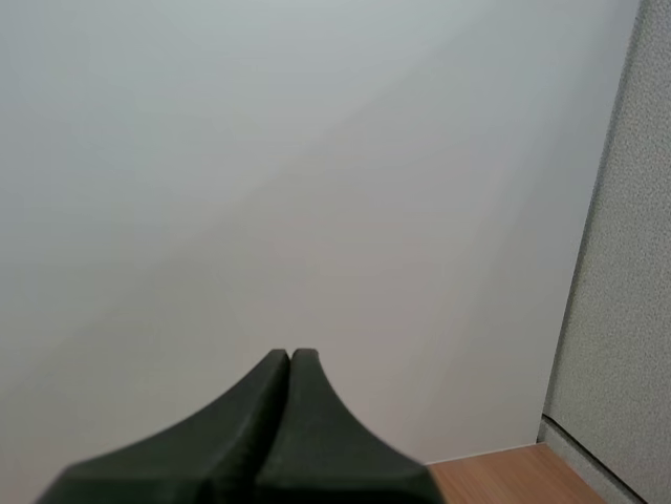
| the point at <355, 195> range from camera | 387 millimetres |
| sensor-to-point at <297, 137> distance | 357 millimetres |
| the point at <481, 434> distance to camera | 533 millimetres |
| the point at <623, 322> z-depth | 429 millimetres |
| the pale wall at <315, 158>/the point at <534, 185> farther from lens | The point at <534, 185> |
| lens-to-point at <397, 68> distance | 356 millimetres |
